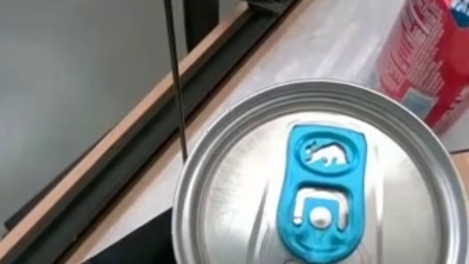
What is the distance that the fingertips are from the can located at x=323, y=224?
Looks like 1.1 inches.
